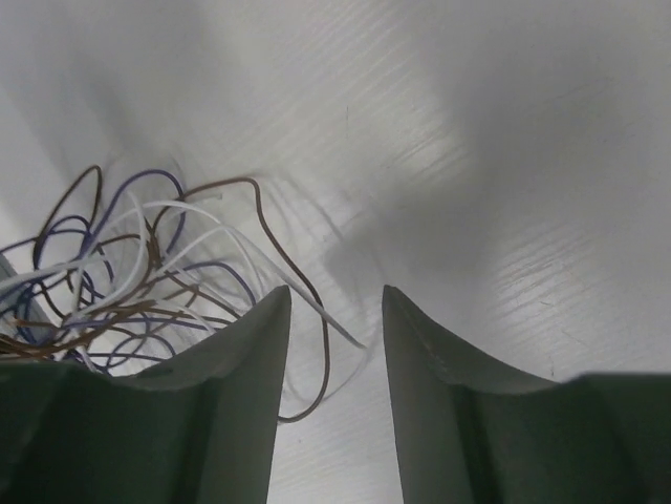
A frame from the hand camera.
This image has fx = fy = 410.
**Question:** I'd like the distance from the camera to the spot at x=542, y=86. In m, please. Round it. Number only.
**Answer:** 0.14

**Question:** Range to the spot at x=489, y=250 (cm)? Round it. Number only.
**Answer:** 16

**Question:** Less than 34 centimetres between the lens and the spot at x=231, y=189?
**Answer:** yes

